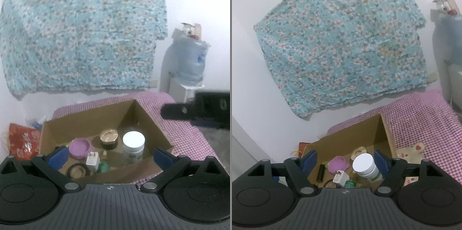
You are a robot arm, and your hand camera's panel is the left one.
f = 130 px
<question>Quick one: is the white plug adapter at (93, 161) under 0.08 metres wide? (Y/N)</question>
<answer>Y.</answer>
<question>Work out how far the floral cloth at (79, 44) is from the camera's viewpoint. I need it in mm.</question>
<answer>826 millimetres.</answer>
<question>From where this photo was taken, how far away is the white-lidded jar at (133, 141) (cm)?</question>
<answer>29.1 centimetres.</answer>
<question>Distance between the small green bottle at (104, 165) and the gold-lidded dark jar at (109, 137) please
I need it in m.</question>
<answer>0.091 metres.</answer>
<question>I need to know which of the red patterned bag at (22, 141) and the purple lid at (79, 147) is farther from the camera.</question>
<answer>The red patterned bag.</answer>
